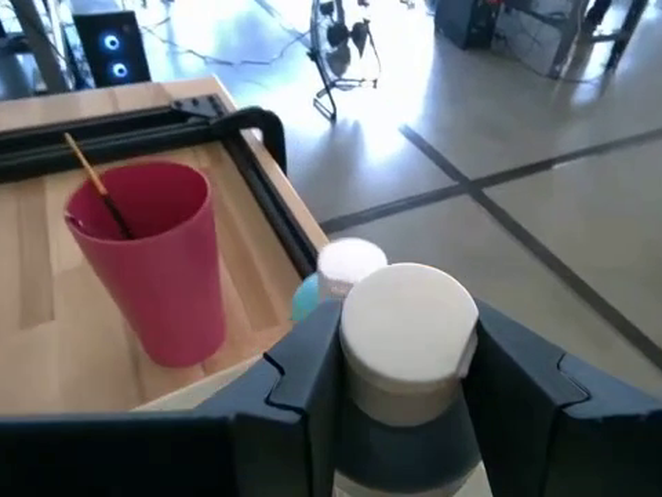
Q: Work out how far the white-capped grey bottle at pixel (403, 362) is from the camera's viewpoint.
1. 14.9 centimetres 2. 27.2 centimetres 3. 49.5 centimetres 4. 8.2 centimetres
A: 4
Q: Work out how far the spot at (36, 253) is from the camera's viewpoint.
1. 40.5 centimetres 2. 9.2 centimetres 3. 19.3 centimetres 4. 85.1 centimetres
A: 1
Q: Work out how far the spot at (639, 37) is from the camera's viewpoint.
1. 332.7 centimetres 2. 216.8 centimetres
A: 1
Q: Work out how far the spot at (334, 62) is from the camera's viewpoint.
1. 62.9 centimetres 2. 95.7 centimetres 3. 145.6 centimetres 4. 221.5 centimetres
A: 4
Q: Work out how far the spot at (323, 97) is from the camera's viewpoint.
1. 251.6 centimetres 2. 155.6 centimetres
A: 1
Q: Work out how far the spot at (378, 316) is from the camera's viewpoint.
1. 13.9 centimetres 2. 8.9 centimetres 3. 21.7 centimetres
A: 2
